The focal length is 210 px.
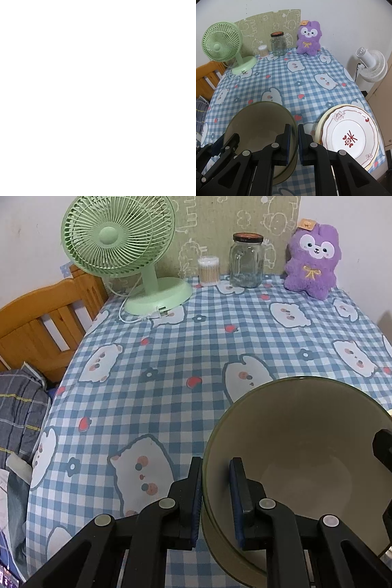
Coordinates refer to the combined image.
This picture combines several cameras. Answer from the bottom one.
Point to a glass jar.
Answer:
(246, 260)

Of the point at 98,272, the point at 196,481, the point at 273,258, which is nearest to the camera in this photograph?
the point at 196,481

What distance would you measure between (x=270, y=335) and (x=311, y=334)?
3.45 inches

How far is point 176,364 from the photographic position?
33.5 centimetres

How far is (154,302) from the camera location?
43.4cm

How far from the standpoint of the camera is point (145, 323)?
0.42 m

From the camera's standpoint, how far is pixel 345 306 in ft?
1.30

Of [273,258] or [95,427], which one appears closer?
[95,427]

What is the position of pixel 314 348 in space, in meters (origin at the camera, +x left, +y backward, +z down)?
(-0.206, -0.325, -0.081)

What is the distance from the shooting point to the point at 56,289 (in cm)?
49.0

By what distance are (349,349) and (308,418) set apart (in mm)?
297

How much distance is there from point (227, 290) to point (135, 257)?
0.25m

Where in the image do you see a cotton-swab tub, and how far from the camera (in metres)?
[208,271], 0.456 metres

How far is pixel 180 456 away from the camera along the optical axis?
0.799 feet

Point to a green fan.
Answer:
(121,238)

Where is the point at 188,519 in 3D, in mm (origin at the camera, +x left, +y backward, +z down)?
(4, -69, 48)

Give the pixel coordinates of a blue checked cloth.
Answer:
(179, 361)

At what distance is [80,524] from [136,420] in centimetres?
16.5

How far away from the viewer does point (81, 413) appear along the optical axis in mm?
300

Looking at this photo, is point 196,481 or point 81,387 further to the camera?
point 81,387

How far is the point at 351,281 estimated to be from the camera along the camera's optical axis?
476 millimetres

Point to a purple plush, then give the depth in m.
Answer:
[312,262], 0.377 m
